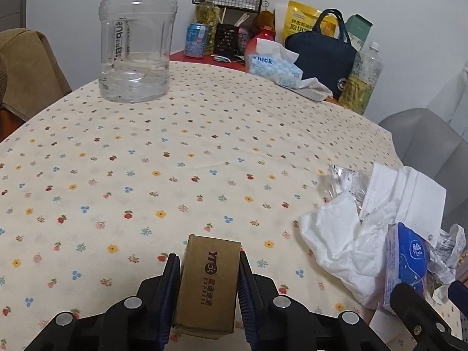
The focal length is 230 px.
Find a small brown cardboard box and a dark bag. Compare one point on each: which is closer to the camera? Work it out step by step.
Small brown cardboard box: pixel (210, 265), depth ≈ 10.3 cm
Dark bag: pixel (325, 57), depth ≈ 51.3 cm
Depths: 10.3 < 51.3
Answer: small brown cardboard box
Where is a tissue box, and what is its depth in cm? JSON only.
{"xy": [398, 272], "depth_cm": 12.1}
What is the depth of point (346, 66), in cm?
50.2
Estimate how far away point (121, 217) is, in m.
0.174
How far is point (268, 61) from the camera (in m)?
0.489
